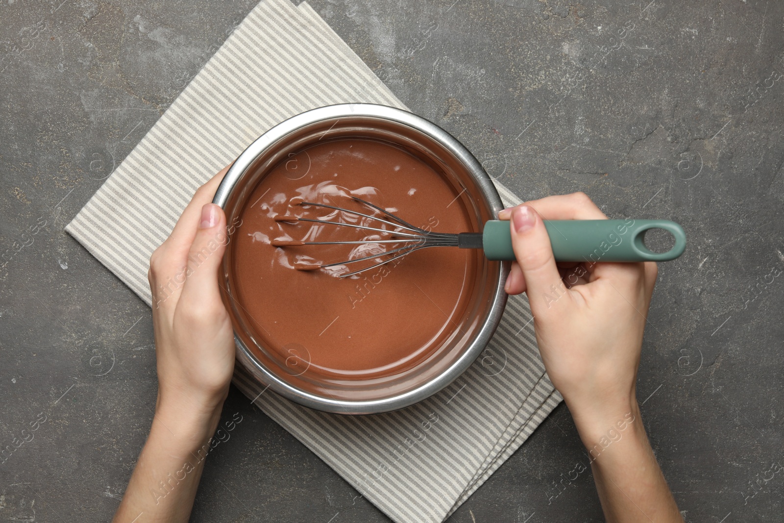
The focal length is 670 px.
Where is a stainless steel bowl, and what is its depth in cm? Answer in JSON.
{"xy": [469, 195], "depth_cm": 46.1}
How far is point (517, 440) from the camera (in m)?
0.53
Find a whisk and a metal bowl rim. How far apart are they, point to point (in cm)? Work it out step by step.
Whisk: at (497, 240), depth ~ 41.5 cm
Metal bowl rim: at (488, 195), depth ~ 44.4 cm
Difference in the image plane ~ 3.0 cm
Depth difference = 44.4 - 41.5 = 2.9 cm
Distance = sqrt(difference in the image plane**2 + depth difference**2) = sqrt(3.0**2 + 2.9**2) = 4.2 cm
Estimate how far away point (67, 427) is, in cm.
53.2
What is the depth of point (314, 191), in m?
0.46
